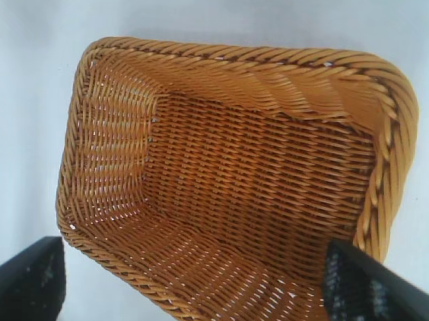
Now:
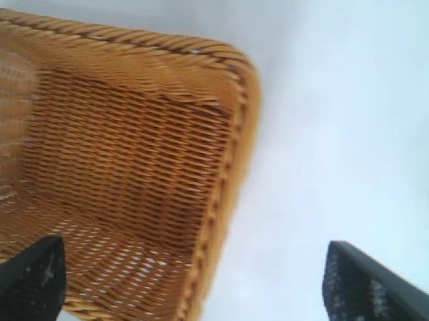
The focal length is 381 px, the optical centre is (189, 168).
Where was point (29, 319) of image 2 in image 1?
on the gripper
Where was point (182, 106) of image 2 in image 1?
[305, 124]
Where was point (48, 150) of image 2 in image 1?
[168, 170]
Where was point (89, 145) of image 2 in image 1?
[207, 165]
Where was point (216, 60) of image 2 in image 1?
[355, 71]
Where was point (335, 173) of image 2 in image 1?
out of view
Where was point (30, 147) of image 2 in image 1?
[152, 168]
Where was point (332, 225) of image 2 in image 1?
out of view
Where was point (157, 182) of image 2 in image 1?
[281, 205]
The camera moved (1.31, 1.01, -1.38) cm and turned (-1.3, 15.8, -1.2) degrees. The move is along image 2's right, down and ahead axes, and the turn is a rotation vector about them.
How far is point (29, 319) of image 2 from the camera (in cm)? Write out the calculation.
Same point in image 1: it moves with the camera, so can't triangulate
Depth by eye ~ 9.6 cm
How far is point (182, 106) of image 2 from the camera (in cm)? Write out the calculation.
Same point in image 1: (305, 124)
Lens distortion: small
Without the rotation = (305, 124) rotated by (1.3, -15.8, 1.2) degrees = (198, 119)
Shift in x = 198 - 182 = 16 px
Pixels from centre = 198 - 189 = 9 px
Depth = (focal length * move right - pixels from centre * move ahead) / shift = (381 * 1.31 - 9 * (-1.38)) / 16 = (499.11 - (-12.42)) / 16 = 511.53 / 16 = 32.0 cm
